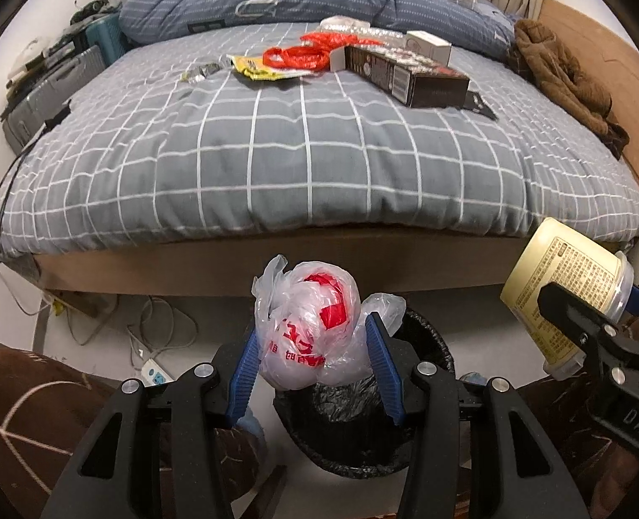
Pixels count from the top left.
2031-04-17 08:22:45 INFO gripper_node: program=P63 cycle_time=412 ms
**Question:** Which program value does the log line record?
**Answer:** The log line records program P63.

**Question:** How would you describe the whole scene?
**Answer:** A bed with a grey and white checked sheet fills the back of a bedroom, with boxes, packets and a brown cloth lying on it. In front, a black gripper with blue pads holds a bundled plastic bag over a bin on a pale floor. White cables lie on the floor to the left, and a yellow-labelled container is held at the right.

**Question:** How far is the knotted plastic bag near (306, 321) to the spot at pixel (477, 85), in cm? No need to be exact.
**Answer:** 54 centimeters

**Question:** Along the viewing direction, how far away is the knotted plastic bag near (306, 321), in cm? No need to be exact.
**Answer:** 9 centimeters

**Question:** How far into the scene is the spot at pixel (233, 377), counting from the camera, in cm? No need to be exact.
**Answer:** 7 centimeters

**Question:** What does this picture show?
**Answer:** A gripper holds a white plastic bag with red printing above a black-lined bin beside a bed.

**Question:** Between the black-lined trash bin near (358, 408) and the spot at pixel (236, 267), what's closest to the camera?
**Answer:** the spot at pixel (236, 267)

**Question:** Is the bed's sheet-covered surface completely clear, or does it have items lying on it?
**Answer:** It has items lying on it

